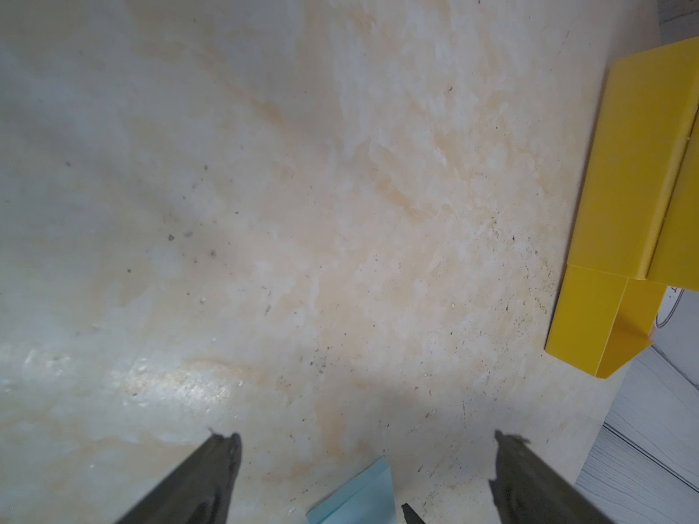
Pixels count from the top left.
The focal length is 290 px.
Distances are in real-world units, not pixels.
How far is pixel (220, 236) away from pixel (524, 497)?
14.8cm

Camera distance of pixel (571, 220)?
34.4cm

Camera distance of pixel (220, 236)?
14.7cm

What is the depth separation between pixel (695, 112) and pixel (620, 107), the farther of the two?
4.0cm

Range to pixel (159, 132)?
12.6cm

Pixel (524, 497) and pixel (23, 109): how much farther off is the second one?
3.3cm

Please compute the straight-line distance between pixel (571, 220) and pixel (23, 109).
44.4cm

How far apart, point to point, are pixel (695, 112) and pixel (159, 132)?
41.1cm

